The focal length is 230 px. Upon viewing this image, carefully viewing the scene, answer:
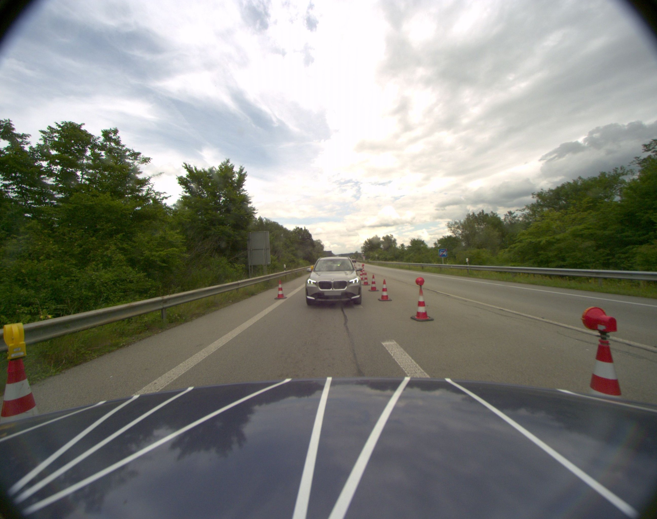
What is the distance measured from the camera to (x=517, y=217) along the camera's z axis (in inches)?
2502

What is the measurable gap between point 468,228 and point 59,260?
52.0 meters

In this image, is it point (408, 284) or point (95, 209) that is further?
point (408, 284)

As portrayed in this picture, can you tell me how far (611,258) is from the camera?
14.3 meters

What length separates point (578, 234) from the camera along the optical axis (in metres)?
14.3

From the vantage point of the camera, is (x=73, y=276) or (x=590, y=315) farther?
(x=73, y=276)

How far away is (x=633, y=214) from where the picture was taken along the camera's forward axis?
1401 centimetres

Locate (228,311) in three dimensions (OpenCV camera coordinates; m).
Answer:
(-3.42, 1.66, 7.78)

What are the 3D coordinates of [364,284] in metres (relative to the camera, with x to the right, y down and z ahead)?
(1.93, 1.25, 12.81)

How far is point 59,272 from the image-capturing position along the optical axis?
6.21 meters

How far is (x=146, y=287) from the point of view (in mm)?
7541

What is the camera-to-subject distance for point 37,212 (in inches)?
300

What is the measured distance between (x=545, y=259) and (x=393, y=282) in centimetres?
987

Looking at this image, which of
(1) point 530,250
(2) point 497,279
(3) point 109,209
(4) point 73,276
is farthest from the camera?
(1) point 530,250

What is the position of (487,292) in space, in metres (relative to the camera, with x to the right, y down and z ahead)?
(6.84, 1.32, 10.00)

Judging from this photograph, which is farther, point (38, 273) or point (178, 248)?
point (178, 248)

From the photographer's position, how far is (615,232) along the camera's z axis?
44.1 feet

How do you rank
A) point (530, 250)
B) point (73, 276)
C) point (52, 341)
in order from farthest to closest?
point (530, 250) > point (73, 276) > point (52, 341)

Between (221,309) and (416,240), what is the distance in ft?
205

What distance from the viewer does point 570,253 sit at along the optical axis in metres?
14.0

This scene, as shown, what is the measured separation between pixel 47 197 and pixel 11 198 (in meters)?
0.79

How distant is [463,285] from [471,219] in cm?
4159

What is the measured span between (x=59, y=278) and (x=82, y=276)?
777mm
